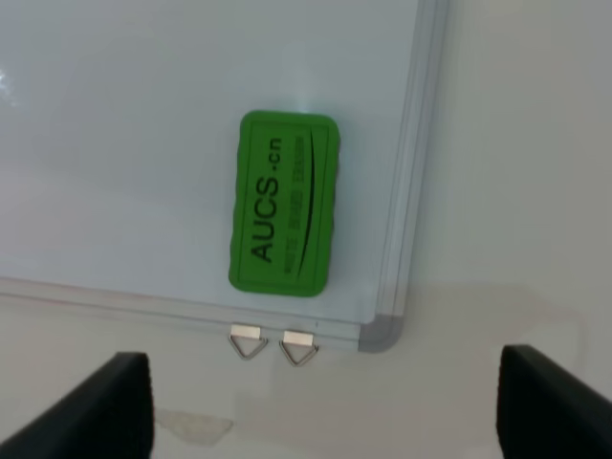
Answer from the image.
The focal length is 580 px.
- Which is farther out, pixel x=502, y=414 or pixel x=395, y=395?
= pixel x=395, y=395
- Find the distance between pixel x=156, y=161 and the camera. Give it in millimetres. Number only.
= 376
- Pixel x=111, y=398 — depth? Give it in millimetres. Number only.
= 98
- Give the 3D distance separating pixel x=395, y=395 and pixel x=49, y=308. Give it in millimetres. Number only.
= 235
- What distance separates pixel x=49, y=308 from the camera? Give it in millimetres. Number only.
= 390
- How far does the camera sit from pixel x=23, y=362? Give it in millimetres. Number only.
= 393
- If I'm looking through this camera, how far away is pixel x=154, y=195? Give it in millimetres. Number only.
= 378
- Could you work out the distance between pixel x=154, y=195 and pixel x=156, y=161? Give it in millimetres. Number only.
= 22
